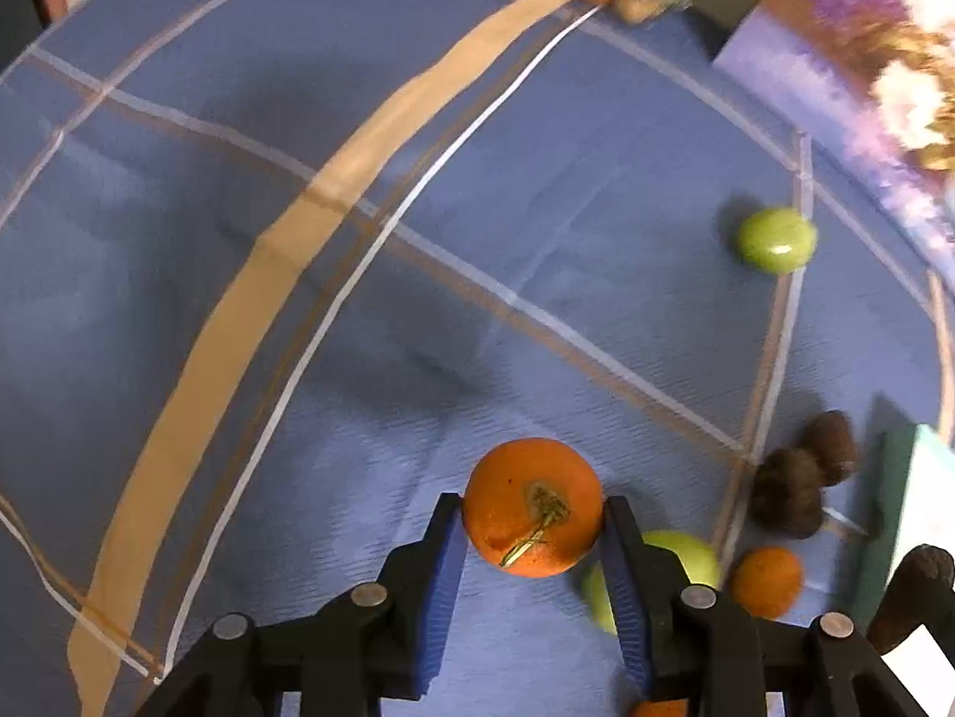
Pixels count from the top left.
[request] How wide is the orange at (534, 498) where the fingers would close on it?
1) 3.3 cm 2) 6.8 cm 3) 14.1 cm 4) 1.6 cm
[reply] 1
